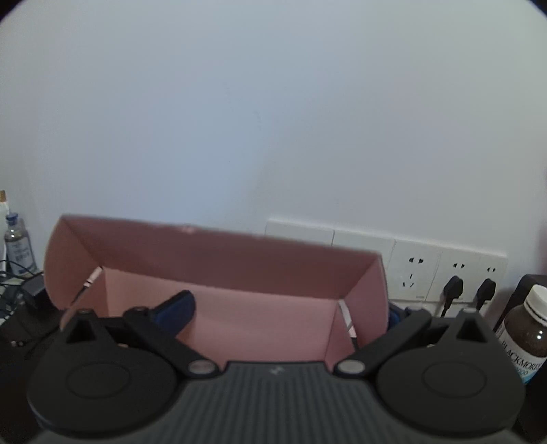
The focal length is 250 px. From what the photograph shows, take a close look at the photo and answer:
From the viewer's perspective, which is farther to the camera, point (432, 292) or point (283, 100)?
point (432, 292)

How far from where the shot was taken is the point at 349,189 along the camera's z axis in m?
0.300

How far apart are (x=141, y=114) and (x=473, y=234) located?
1.690 ft

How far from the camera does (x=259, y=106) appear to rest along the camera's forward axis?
27.3 centimetres

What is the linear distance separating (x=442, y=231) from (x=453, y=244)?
3.4 centimetres

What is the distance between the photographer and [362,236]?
0.314 m

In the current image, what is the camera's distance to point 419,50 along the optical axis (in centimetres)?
22.6

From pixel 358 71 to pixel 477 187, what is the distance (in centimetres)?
23.5

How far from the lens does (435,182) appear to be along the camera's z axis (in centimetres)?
28.6

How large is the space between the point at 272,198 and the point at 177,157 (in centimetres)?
13.5

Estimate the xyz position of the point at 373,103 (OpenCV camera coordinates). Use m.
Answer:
(0.119, -0.157, 0.261)

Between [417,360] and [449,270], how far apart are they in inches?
13.82

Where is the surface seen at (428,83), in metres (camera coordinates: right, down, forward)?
(0.198, -0.194, 0.241)

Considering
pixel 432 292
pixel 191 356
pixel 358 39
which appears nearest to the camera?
pixel 191 356

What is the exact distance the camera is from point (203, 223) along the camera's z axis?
12.90 inches

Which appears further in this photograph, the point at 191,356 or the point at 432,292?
the point at 432,292

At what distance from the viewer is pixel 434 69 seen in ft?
0.762

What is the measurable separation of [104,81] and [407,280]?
0.541m

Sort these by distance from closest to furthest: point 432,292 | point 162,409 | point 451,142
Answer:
point 162,409, point 451,142, point 432,292

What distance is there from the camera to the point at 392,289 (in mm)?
334

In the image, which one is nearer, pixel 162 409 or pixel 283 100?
pixel 162 409

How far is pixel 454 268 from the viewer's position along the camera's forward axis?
317 mm

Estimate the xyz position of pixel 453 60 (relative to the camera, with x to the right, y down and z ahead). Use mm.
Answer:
(246, -237, 221)
